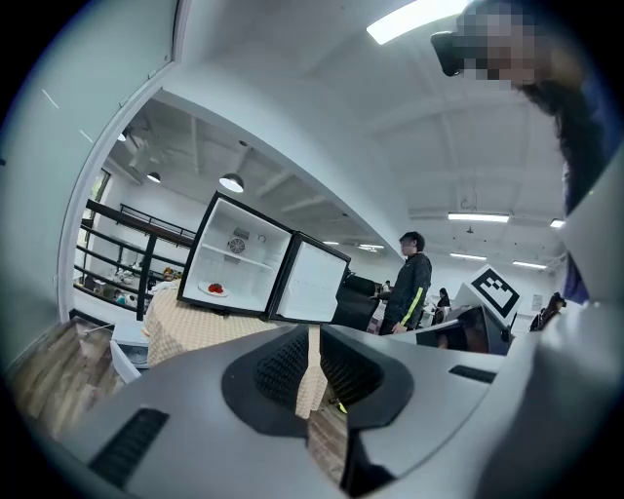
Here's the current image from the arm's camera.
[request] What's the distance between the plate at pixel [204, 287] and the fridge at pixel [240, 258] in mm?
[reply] 226
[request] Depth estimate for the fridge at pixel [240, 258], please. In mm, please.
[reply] 675
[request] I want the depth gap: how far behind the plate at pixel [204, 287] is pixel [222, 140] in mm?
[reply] 2053
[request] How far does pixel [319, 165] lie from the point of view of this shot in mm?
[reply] 1785
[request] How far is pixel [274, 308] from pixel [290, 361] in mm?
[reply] 670
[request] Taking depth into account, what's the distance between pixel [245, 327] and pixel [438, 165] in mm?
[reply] 3756
